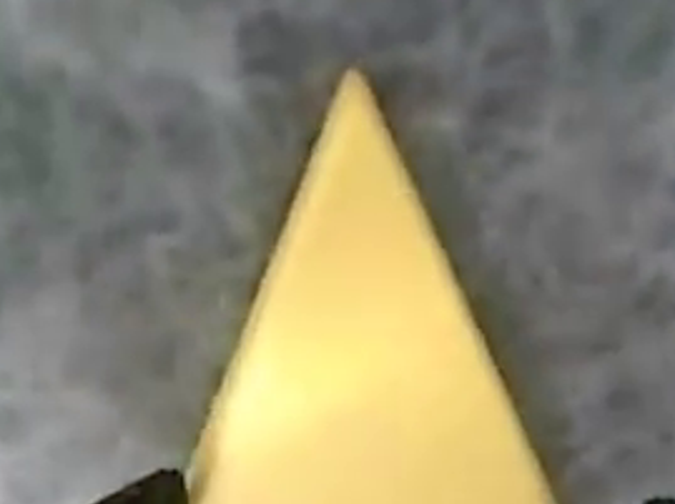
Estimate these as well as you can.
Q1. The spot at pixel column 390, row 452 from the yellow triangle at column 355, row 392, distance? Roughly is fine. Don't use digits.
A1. one centimetre

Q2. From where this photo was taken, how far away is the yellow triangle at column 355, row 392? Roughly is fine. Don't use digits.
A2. thirteen centimetres

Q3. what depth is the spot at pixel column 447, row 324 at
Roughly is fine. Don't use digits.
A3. twelve centimetres

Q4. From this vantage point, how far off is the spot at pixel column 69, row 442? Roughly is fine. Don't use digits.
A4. thirteen centimetres

